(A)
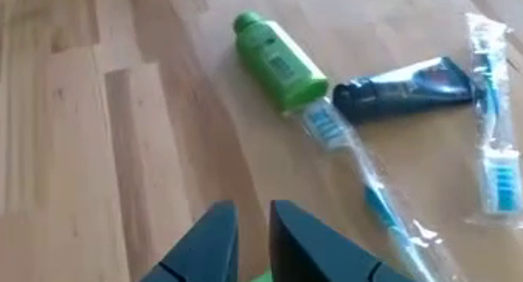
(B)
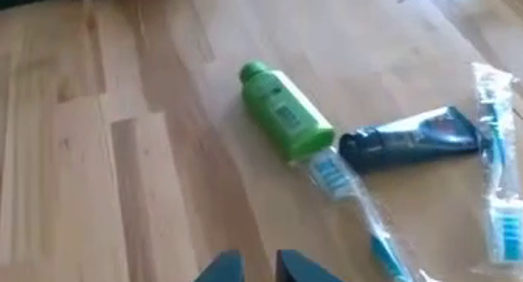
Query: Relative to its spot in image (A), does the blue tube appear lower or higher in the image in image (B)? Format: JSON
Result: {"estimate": "lower"}
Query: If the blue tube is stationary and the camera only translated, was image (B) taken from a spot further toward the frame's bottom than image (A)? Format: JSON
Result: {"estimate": "no"}
